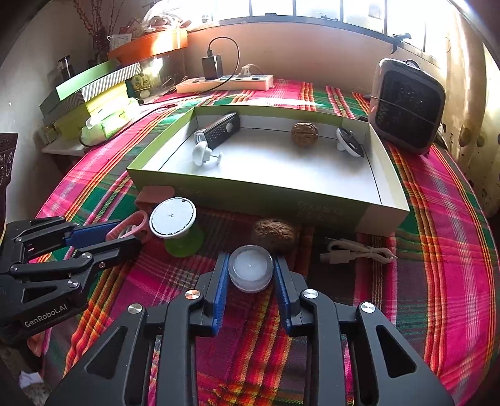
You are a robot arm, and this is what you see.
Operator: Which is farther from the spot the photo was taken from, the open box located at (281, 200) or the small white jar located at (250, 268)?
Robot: The open box is the farther one.
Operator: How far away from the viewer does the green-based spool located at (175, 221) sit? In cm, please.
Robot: It's 11.8 centimetres away.
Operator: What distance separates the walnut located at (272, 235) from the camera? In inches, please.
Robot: Close to 4.6 inches.
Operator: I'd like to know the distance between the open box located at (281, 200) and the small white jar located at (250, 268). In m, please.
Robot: Somewhere around 0.051 metres.
